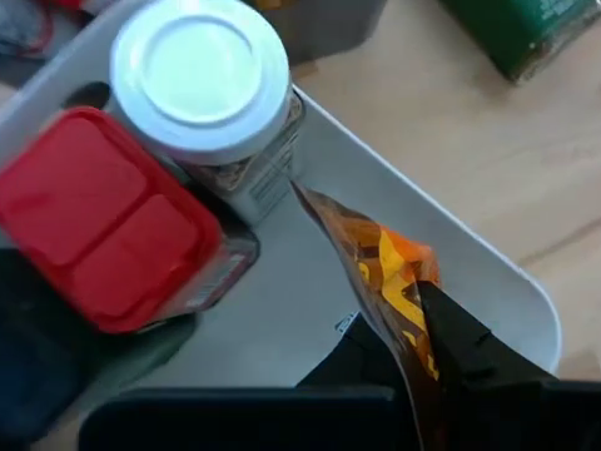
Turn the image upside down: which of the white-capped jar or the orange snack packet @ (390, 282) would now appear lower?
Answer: The white-capped jar
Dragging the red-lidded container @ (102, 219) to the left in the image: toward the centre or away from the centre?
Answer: Away from the centre
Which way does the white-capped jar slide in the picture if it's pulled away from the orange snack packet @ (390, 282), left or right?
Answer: Left
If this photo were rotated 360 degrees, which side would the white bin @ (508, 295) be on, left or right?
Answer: Right
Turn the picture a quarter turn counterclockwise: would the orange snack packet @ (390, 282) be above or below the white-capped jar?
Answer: Above
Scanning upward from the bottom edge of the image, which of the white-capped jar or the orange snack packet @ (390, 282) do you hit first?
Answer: The orange snack packet
